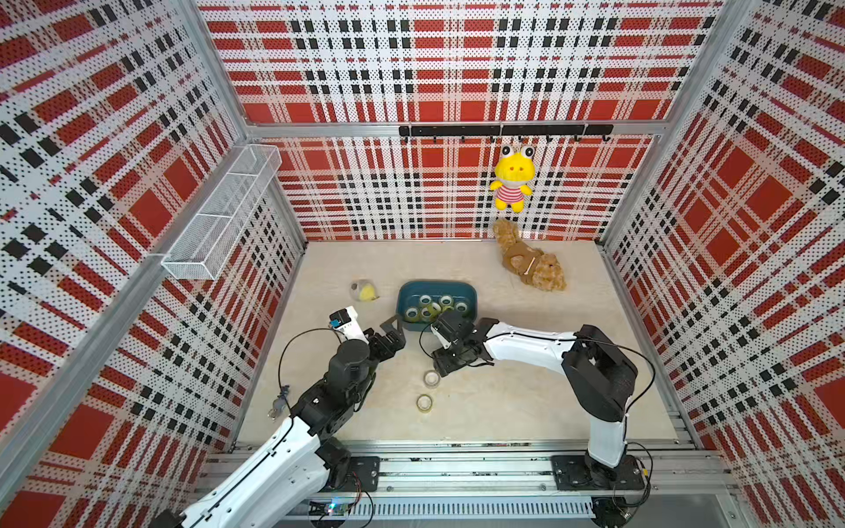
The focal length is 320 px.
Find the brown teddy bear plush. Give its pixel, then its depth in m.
(536, 268), 1.043 m
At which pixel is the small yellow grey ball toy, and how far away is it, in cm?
(365, 290), 102.8 cm
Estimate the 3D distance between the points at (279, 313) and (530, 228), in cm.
97.3
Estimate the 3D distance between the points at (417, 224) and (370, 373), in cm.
72.6
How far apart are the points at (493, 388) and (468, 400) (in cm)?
7.7
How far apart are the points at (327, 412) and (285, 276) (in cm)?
76.9
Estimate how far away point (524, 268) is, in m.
1.037
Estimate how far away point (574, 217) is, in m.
1.208
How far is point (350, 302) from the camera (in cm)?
106.3
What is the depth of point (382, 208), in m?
1.188
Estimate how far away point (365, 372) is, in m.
0.586
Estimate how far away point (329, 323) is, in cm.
64.7
